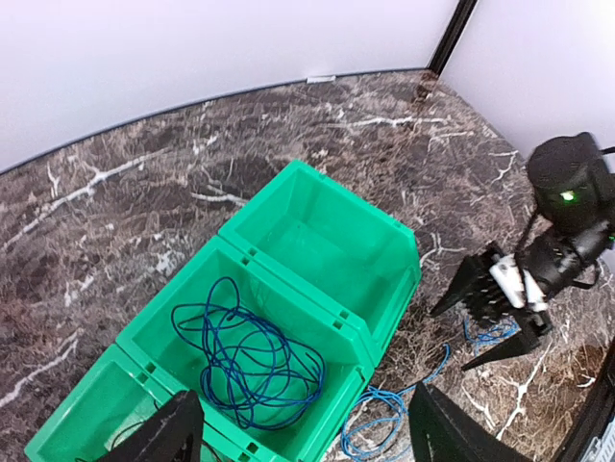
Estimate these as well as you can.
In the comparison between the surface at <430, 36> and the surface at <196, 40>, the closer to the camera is the surface at <196, 40>.
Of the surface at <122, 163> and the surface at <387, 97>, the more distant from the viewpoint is the surface at <387, 97>.
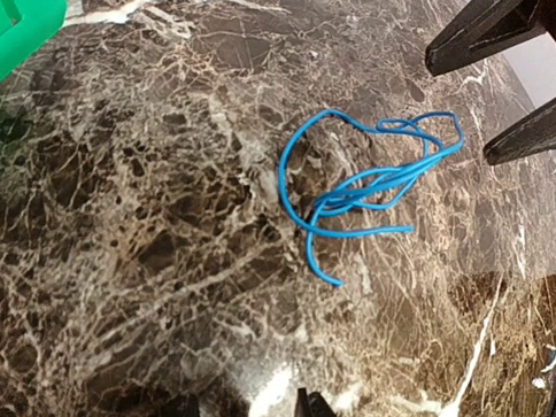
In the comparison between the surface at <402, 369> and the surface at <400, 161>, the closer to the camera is the surface at <402, 369>.
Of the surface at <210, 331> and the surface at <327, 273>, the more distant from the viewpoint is the surface at <327, 273>.
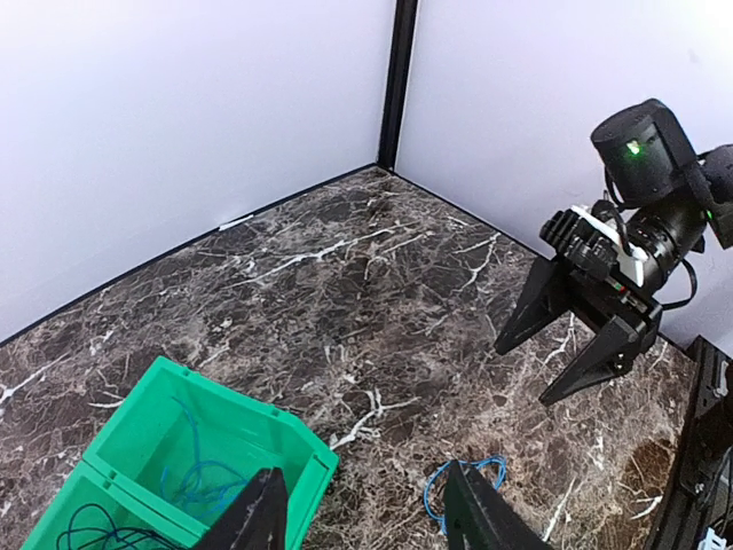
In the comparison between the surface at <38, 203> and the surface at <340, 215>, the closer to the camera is the surface at <38, 203>.
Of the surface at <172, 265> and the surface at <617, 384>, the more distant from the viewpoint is the surface at <172, 265>.
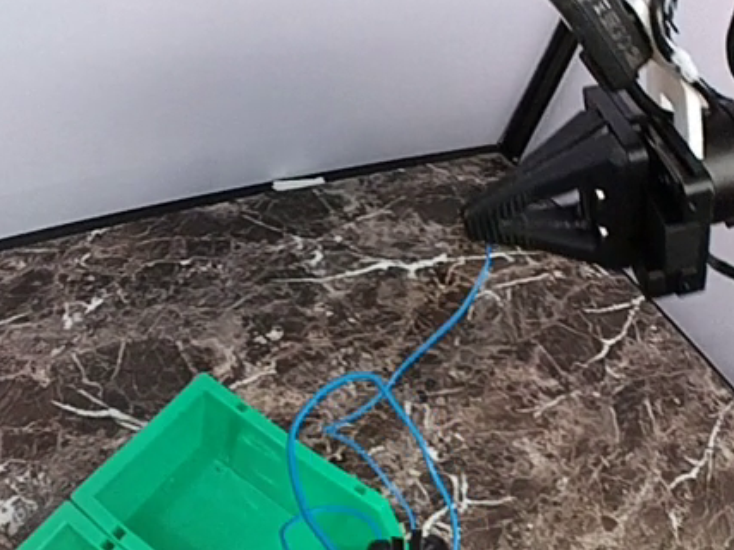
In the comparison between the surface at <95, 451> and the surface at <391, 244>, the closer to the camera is the surface at <95, 451>.
